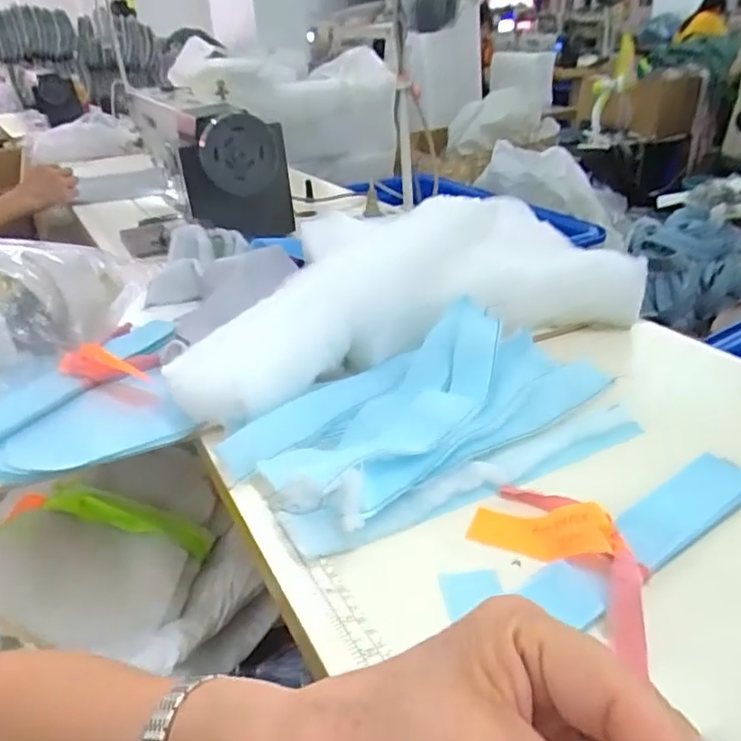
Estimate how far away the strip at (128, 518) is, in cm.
67.5
